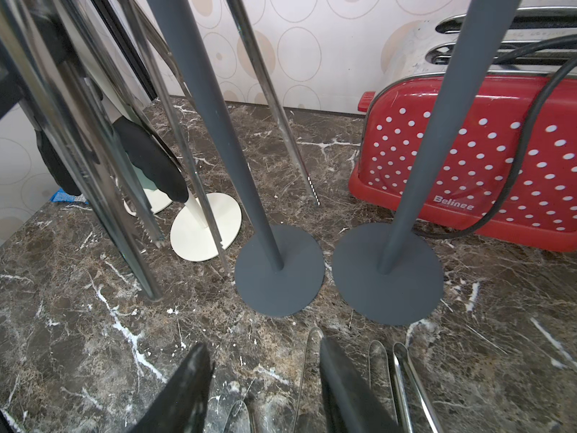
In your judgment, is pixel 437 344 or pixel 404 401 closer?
pixel 404 401

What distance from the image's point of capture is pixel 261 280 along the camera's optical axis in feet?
1.196

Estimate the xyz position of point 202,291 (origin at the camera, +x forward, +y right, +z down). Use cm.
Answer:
(37.1, -13.8, 11.0)

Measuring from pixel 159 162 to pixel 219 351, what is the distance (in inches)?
9.54

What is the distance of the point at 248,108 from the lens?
62.9 centimetres

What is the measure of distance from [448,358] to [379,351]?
7.1cm

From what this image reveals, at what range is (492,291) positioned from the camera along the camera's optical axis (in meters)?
0.324

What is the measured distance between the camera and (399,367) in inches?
11.14

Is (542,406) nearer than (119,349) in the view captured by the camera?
Yes

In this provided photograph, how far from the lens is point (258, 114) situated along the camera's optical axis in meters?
0.609

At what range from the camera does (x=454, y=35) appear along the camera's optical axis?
0.285 metres

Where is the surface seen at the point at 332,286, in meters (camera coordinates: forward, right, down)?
(0.351, 0.060, 0.092)

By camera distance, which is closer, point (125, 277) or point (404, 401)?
point (404, 401)

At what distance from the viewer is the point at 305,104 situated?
2.031 feet

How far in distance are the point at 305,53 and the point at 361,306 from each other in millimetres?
488

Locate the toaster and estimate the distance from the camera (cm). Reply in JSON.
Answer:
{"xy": [481, 161], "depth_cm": 28.1}

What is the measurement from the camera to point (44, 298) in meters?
0.402

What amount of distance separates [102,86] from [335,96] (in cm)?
49.6
